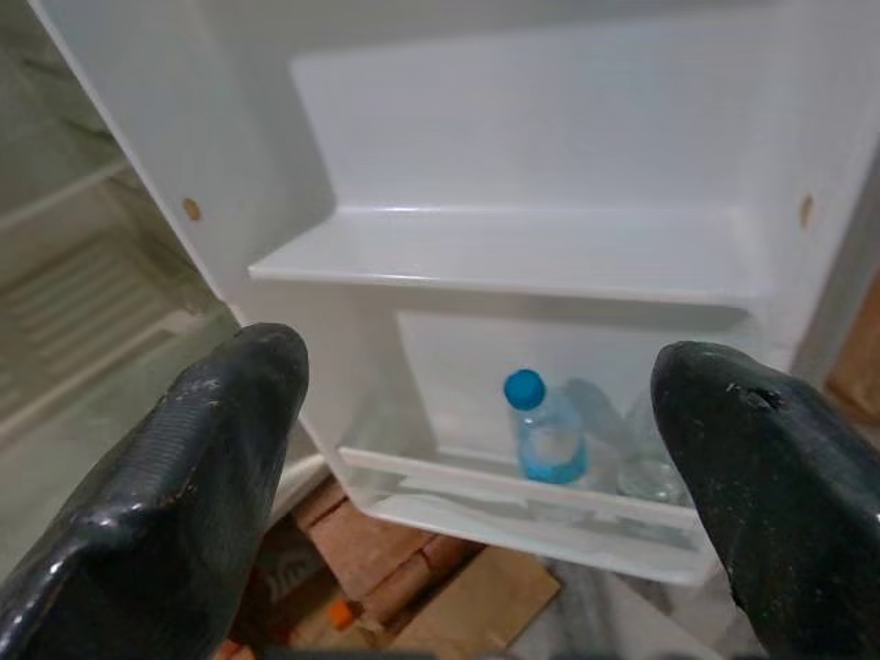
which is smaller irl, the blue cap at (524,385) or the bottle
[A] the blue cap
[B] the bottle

A

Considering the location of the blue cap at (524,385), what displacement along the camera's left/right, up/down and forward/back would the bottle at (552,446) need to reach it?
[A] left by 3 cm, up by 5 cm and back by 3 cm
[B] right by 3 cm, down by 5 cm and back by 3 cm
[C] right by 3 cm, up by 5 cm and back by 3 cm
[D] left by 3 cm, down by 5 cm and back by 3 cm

A

